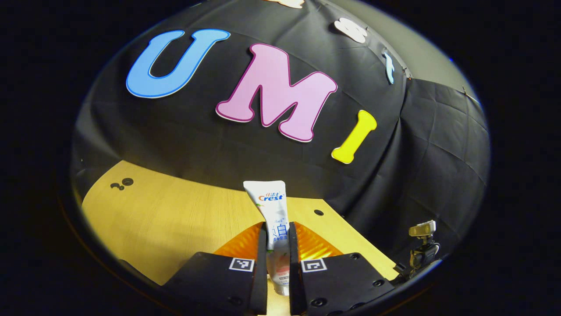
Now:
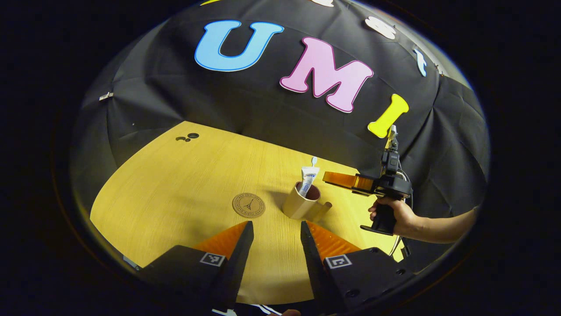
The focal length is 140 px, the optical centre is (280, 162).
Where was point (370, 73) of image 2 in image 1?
[333, 87]
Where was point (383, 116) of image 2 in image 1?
[349, 139]
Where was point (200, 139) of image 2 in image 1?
[135, 187]
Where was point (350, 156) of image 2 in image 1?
[313, 189]
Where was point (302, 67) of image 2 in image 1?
[246, 85]
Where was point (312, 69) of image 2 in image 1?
[259, 87]
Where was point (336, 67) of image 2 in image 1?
[292, 83]
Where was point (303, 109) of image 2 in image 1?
[249, 144]
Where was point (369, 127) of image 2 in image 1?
[333, 154]
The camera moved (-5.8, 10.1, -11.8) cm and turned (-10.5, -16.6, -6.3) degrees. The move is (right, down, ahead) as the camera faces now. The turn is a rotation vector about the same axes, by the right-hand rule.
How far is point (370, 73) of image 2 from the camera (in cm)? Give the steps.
Same point in image 1: (333, 87)
Lens distortion: too large to triangulate
Estimated depth ≈ 40.8 cm
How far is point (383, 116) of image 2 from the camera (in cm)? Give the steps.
Same point in image 1: (349, 139)
Lens distortion: too large to triangulate
Estimated depth ≈ 54.4 cm
